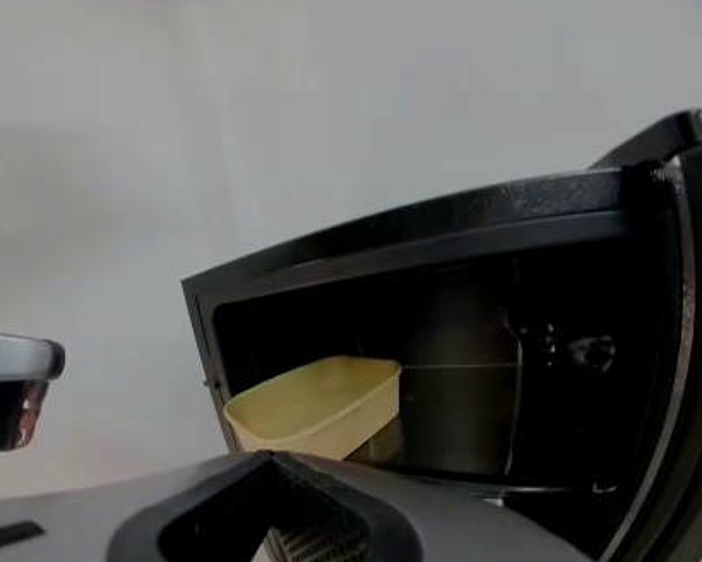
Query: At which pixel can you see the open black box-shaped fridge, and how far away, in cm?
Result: (415, 249), 15 centimetres
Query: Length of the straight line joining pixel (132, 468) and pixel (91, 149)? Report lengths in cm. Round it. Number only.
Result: 71
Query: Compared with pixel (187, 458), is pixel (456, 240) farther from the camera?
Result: No
